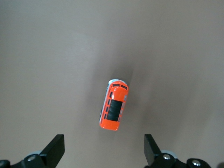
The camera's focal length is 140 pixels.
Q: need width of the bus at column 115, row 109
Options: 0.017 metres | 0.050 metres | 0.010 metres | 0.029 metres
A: 0.050 metres
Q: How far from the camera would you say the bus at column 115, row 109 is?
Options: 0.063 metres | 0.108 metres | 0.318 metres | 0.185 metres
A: 0.318 metres
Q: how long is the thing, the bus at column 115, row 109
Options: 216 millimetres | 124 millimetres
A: 124 millimetres
